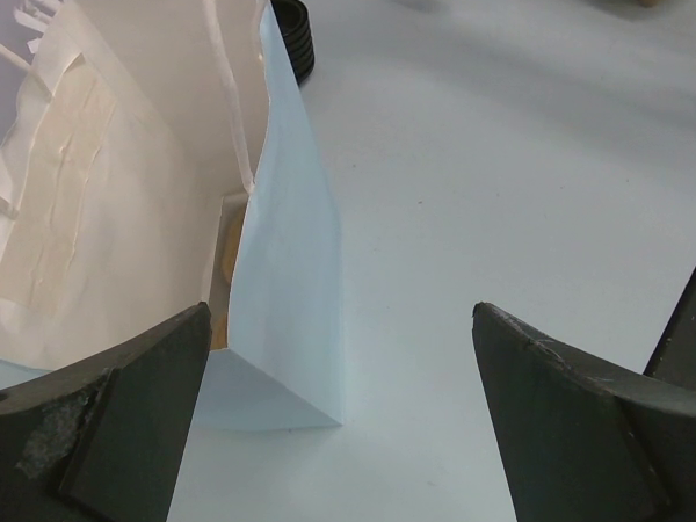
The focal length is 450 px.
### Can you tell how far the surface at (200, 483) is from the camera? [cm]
37.8cm

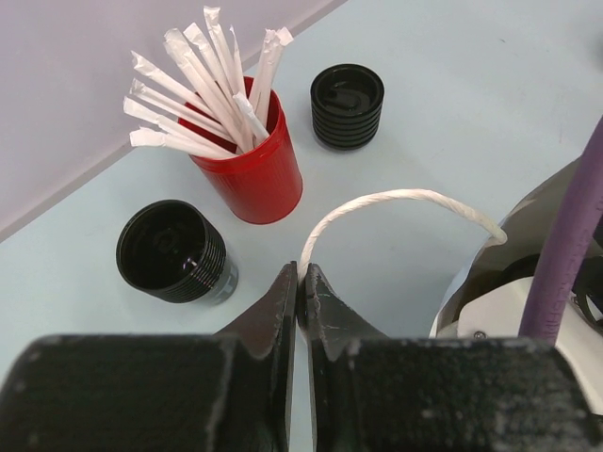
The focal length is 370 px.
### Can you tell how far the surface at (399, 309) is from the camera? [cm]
41.9cm

